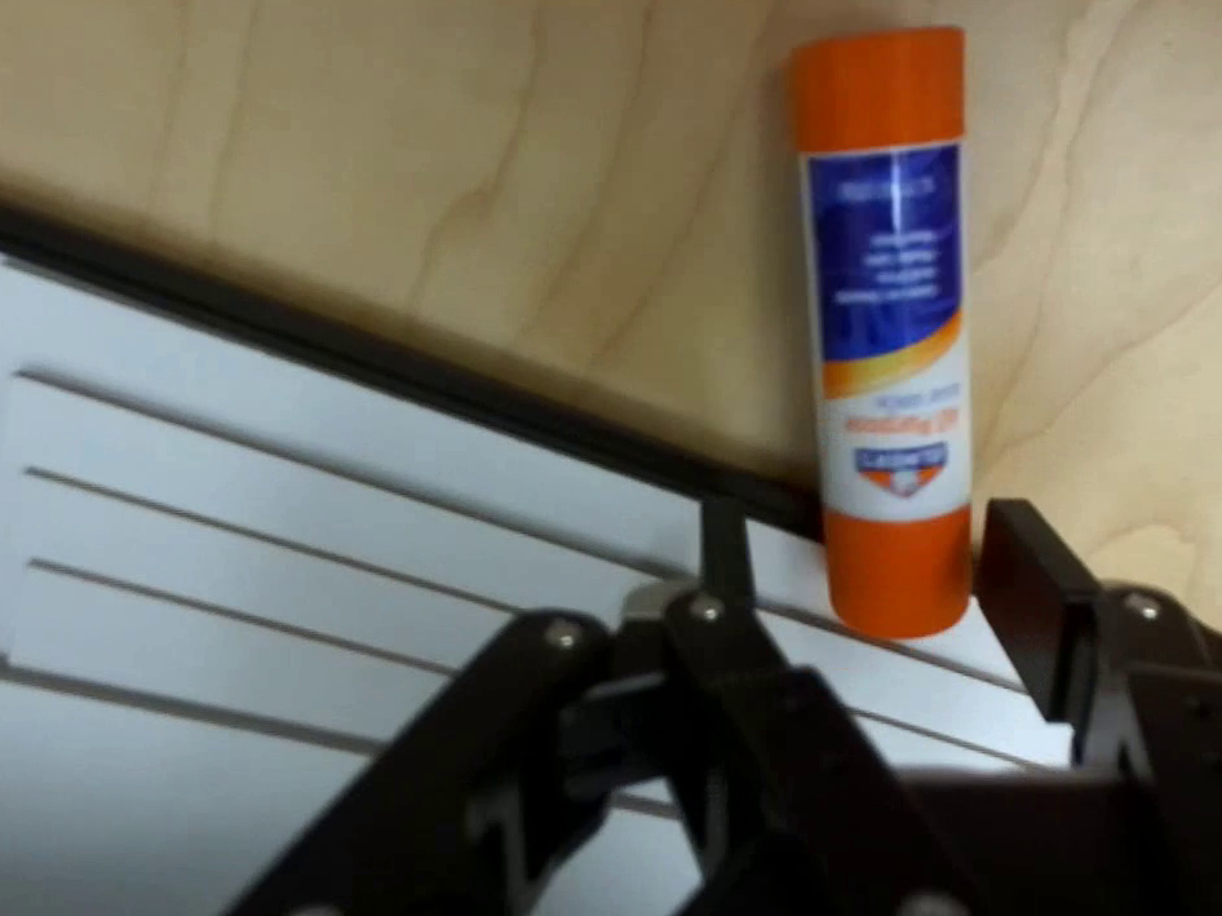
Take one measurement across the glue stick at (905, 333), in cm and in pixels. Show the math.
Actual span ≈ 2.4 cm
Opposite edges: (815, 335), (962, 333)
Span in pixels = √((962 - 815)² + (335 - 333)²) = 147 px
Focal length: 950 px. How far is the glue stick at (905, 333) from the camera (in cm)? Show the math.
Distance from the camera = focal length × actual span / span in pixels = 950 × 2.4 / 147 = 15.5 cm
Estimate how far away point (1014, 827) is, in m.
0.089
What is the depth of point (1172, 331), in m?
0.189
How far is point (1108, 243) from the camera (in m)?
0.180
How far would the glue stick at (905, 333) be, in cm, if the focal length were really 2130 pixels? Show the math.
Distance from the camera = focal length × actual span / span in pixels = 2130 × 2.4 / 147 = 34.8 cm
